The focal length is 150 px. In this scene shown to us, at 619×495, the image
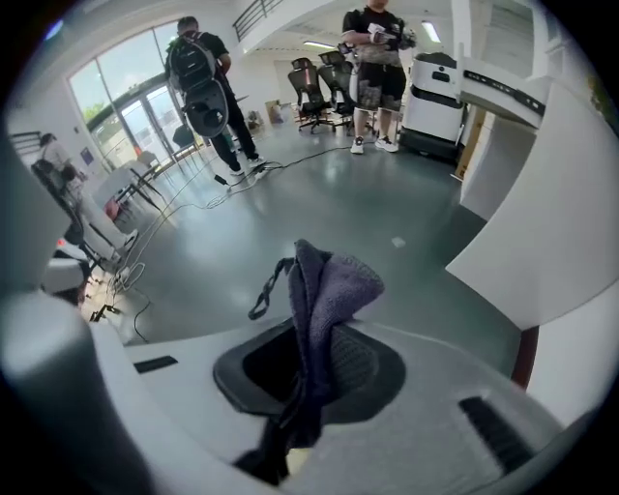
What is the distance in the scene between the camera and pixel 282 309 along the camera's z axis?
20.65 inches

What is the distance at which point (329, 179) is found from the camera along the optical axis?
1044mm

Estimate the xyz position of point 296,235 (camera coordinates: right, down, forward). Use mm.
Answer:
(-75, -35, 747)

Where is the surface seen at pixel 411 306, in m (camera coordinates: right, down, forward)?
(0.379, 0.245, 0.459)

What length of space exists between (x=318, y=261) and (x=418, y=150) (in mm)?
1882

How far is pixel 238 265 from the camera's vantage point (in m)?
0.678

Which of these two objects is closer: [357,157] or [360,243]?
[360,243]

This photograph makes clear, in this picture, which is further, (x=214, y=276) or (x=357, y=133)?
(x=357, y=133)

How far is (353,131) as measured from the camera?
72.31 inches

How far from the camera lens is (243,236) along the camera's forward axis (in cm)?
79.6

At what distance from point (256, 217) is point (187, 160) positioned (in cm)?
349.4

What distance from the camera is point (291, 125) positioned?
2.860 m

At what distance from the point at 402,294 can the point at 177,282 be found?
1.138 metres

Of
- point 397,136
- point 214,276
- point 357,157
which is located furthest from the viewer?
point 397,136

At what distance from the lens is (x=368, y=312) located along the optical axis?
0.478 meters

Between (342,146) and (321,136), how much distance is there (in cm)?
60.1

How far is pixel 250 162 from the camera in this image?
1445 mm

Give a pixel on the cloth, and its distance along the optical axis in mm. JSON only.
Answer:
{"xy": [323, 290], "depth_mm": 95}
